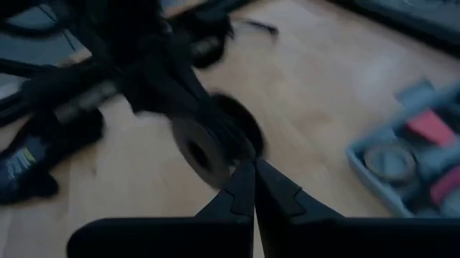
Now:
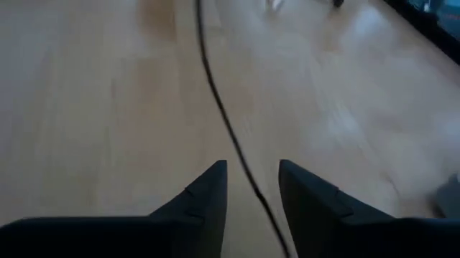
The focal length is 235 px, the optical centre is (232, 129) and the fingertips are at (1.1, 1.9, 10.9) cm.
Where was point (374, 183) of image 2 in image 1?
[312, 167]
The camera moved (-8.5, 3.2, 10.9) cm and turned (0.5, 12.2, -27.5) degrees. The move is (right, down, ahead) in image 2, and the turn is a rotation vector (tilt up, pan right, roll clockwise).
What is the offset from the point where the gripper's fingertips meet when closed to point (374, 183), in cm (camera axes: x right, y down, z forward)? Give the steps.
In image 1: (312, 167)
Lens distortion: small
Without the rotation = (312, 167) rotated by (-0.5, -12.2, 27.5) degrees = (235, 188)
Shift in x = 235 - 374 = -139 px
Pixels from centre = 235 - 232 = 3 px
Depth = (focal length × move right - pixels from centre × move ahead) / shift = (235 × (-8.5) - 3 × 10.9) / (-139) = (-1997.5 - 32.7) / (-139) = -2030.2 / (-139) = 14.6 cm
Right of the camera ≈ 9.0 cm
Down from the camera ≈ 3.4 cm
Offset = (right, down, depth) - fingertips = (9.0, 3.4, 14.6) - (1.1, 1.9, 10.9) = (7.9, 1.5, 3.7) cm
Between the fingers? no
